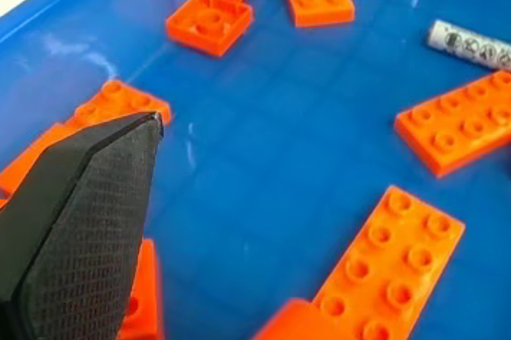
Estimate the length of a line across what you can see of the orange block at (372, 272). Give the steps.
Real span: about 3.0 cm
Endpoints: (343, 256), (426, 302)
Span in the image = sqrt((426 - 343)^2 + (302 - 256)^2) = 95 px
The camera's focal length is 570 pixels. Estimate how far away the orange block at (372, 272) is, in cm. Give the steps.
Distance = focal length * real span / span in the image = 570 * 3.0 / 95 = 18.0 cm
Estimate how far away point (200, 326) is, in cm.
18.0
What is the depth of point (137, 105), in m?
0.229
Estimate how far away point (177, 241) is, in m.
0.201
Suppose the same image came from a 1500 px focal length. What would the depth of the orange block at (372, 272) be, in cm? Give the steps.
Distance = focal length * real span / span in the image = 1500 * 3.0 / 95 = 47.4 cm
